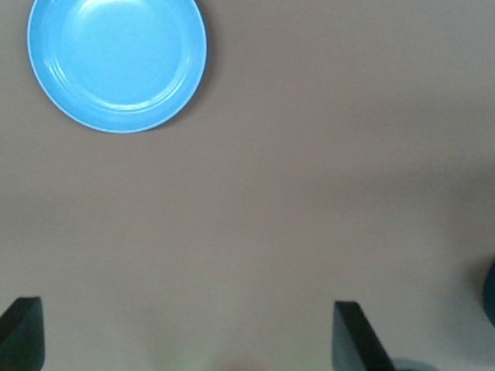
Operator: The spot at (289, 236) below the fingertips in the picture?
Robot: No.
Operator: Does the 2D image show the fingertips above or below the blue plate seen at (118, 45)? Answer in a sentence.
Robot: The fingertips appear below the blue plate seen at (118, 45) in the 2D image.
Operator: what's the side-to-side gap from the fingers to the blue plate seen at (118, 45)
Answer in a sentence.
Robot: Relative to the jaws, the side-to-side position of the blue plate is 4.2 inches left.
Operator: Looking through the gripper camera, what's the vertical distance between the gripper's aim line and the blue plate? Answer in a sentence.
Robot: The vertical component of the blue plate's offset from the gripper axis, in the wrist image, is 4.5 inches up.
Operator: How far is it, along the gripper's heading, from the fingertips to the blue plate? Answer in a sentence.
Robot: Along where the gripper points, the separation between its tips and the blue plate is 16.4 inches.
